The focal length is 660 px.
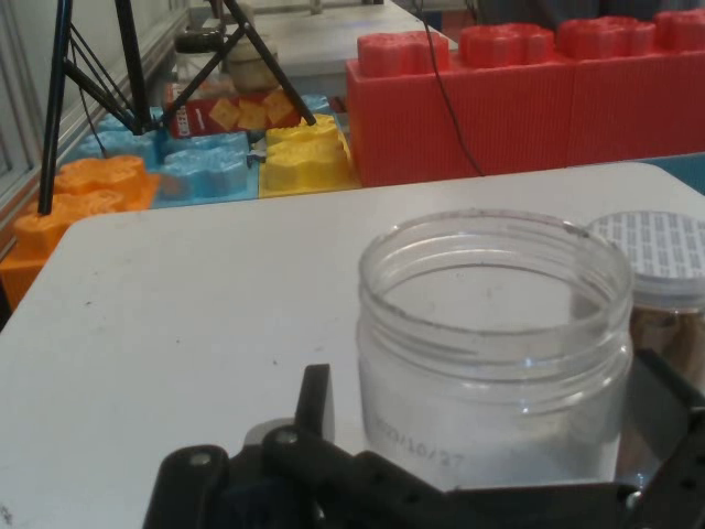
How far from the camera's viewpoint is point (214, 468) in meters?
0.122

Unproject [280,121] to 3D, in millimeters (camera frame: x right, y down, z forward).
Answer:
(-122, -224, 1060)

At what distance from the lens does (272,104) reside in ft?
3.434

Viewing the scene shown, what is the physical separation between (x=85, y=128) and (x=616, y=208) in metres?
0.884

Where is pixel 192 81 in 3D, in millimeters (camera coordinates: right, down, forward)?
(-240, -265, 979)

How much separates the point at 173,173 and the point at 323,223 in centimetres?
37.7

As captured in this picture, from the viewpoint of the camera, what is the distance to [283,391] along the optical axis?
0.390 meters

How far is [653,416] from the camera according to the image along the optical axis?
0.157m

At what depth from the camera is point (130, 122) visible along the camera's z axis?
0.943 m

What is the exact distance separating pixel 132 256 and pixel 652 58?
2.374ft

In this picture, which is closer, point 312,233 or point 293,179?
point 312,233

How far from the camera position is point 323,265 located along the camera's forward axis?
20.77 inches

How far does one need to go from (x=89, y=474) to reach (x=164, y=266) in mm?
226

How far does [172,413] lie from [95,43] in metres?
1.304

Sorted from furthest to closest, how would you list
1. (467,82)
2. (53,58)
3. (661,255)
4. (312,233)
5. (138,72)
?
1. (138,72)
2. (467,82)
3. (53,58)
4. (312,233)
5. (661,255)

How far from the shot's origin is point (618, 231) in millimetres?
293

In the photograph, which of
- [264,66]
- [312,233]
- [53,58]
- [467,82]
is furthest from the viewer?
[264,66]

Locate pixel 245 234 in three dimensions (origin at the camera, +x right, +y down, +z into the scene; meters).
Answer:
(-0.098, -0.025, 0.584)

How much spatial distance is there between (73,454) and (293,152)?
653 mm

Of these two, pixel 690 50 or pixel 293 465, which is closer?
pixel 293 465

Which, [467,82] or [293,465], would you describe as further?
[467,82]

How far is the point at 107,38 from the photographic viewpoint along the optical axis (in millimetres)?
1541

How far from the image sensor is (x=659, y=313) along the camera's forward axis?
0.876 feet
